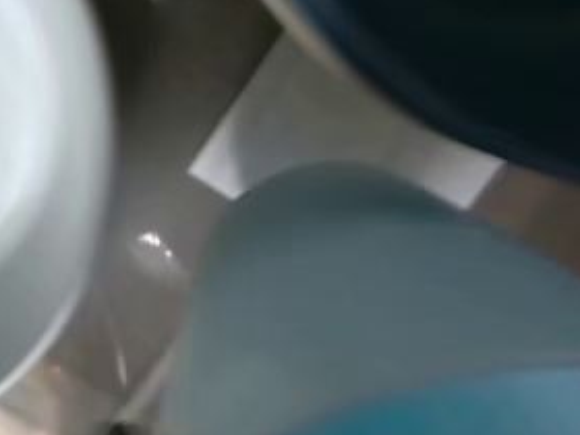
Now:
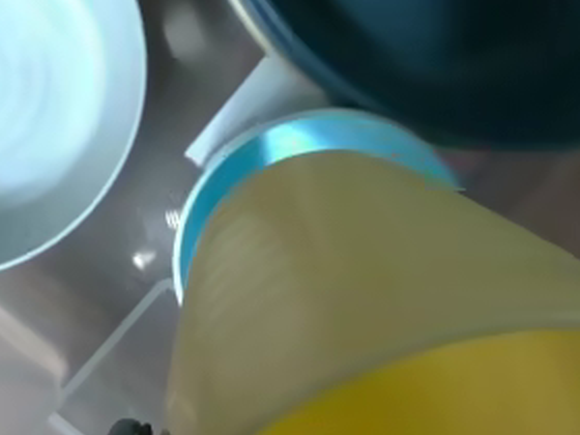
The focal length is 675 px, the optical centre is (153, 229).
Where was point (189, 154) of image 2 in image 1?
[196, 172]
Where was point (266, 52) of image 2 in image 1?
[294, 3]
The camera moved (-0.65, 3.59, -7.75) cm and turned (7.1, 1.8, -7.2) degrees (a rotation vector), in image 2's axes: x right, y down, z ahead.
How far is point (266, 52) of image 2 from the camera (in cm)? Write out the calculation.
Same point in image 1: (294, 3)
Lens distortion: small
Without the rotation = (294, 3) rotated by (-7.1, -1.8, 7.2) degrees = (289, 111)
Shift in y = 111 − 52 = 59 px
Pixels from centre = 111 − 229 = -118 px
Depth = (focal length × move down − pixels from centre × move ahead) / shift = (675 × 3.59 − (-118) × (-7.75)) / 59 = (2423.25 − 914.5) / 59 = 1508.75 / 59 = 25.6 cm
